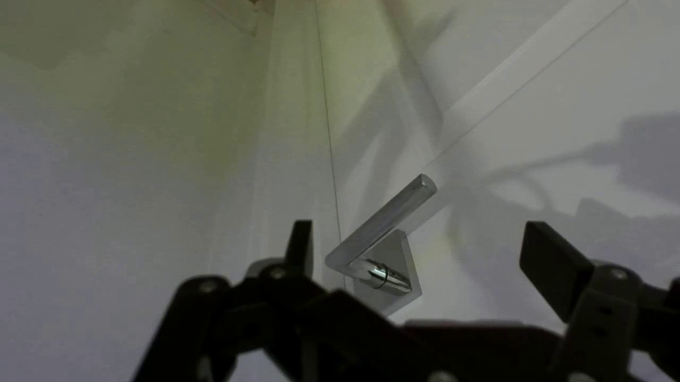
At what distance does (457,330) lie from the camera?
9.5 cm

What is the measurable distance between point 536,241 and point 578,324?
0.065 meters

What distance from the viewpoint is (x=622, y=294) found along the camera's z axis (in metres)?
0.105

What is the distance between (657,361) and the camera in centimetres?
11.5

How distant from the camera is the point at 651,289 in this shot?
0.116 m

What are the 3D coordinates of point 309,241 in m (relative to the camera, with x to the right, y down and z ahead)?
(-0.012, 0.018, 0.140)

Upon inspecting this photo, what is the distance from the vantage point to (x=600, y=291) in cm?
10.5

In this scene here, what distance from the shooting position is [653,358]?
0.117 meters

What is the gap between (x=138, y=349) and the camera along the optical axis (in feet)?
1.243

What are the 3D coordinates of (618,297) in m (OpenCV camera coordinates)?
(0.069, 0.026, 0.098)

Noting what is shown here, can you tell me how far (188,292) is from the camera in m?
0.104

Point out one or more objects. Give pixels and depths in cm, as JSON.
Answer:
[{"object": "lever", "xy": [379, 225], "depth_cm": 31.7}]
